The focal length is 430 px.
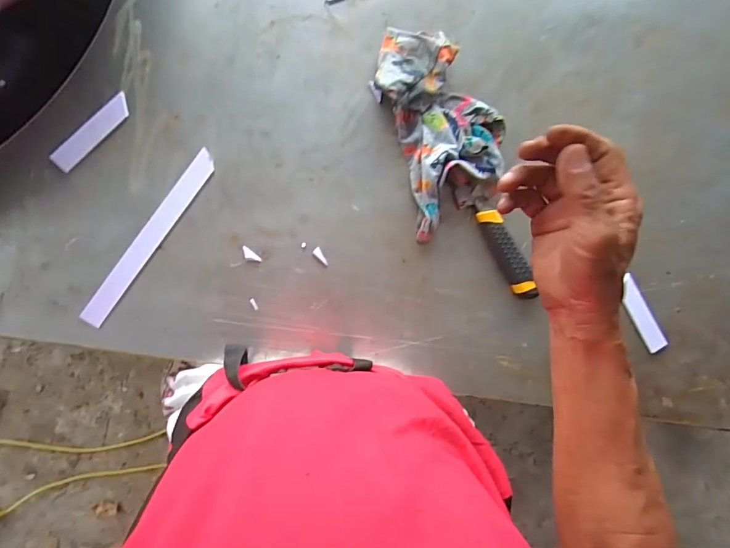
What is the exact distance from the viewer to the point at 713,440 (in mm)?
1508

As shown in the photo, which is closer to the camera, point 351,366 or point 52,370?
point 351,366

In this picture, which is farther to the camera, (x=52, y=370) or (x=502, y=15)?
(x=52, y=370)

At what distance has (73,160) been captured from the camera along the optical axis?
529mm

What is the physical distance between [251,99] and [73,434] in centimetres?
118.6

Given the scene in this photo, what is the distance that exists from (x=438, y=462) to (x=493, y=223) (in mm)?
353

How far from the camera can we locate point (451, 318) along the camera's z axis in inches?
22.95

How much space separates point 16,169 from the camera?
20.56 inches

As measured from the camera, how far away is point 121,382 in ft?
4.164

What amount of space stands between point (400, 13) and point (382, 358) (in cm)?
47.0

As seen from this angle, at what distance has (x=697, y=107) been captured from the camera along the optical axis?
2.157 ft

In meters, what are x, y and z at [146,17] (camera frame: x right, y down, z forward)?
(-0.278, -0.326, 0.548)

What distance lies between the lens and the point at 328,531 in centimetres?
22.6

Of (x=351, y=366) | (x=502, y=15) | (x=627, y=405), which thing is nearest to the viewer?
(x=627, y=405)

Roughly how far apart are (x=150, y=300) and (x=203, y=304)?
0.064m

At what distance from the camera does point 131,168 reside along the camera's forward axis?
0.537 m

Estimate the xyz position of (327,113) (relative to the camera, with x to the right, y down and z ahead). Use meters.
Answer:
(-0.050, -0.214, 0.573)

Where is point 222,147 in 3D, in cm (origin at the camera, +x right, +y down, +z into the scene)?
(-18.2, -16.3, 55.2)

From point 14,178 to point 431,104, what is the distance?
0.528m

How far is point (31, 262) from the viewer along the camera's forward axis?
0.526 m

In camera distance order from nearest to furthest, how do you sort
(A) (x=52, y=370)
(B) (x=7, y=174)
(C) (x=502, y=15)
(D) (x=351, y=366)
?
1. (D) (x=351, y=366)
2. (B) (x=7, y=174)
3. (C) (x=502, y=15)
4. (A) (x=52, y=370)

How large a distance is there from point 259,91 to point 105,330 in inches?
14.12
